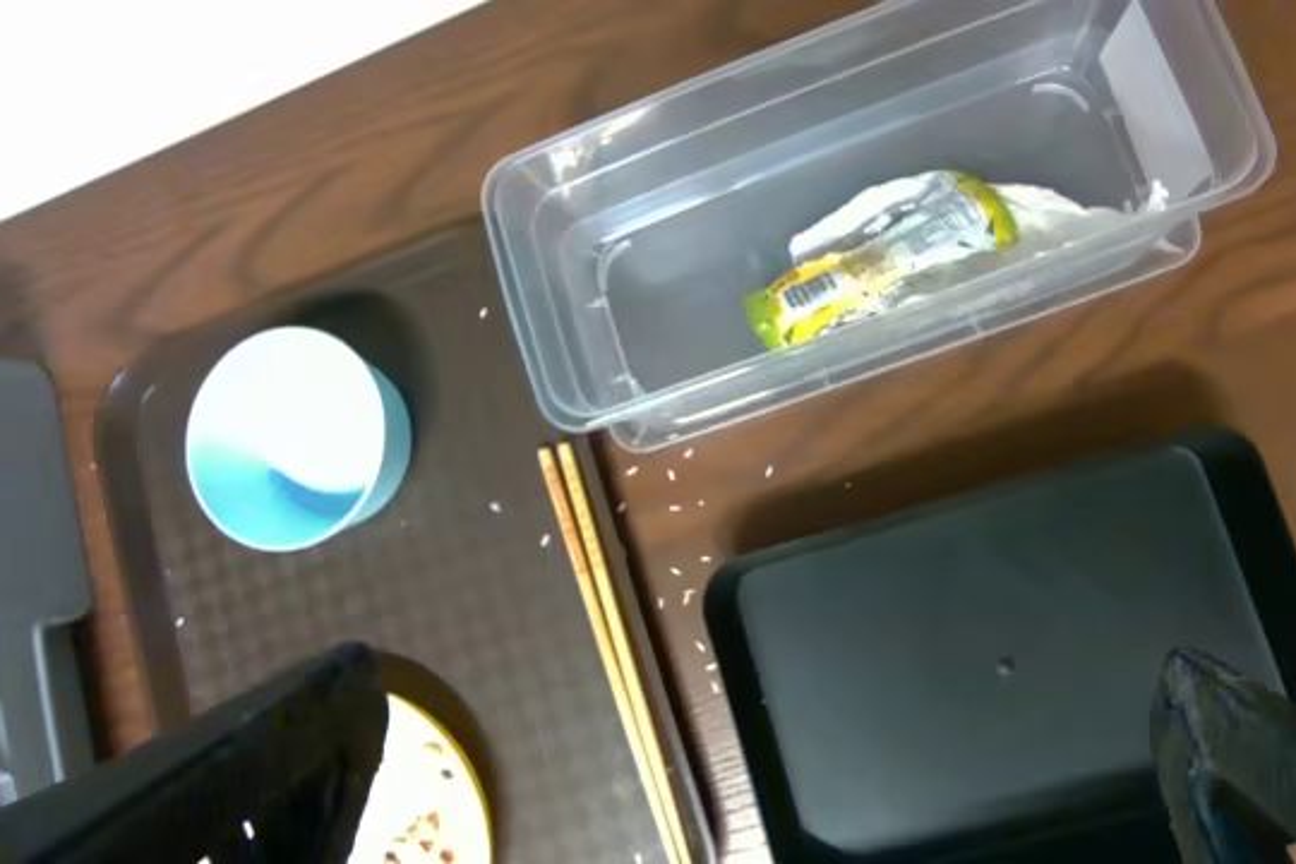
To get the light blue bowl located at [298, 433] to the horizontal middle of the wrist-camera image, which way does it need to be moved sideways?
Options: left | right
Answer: right
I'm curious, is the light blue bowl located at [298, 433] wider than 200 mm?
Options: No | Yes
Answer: No
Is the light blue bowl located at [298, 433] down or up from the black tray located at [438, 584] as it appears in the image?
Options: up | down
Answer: up
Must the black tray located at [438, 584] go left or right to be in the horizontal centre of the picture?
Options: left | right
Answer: right
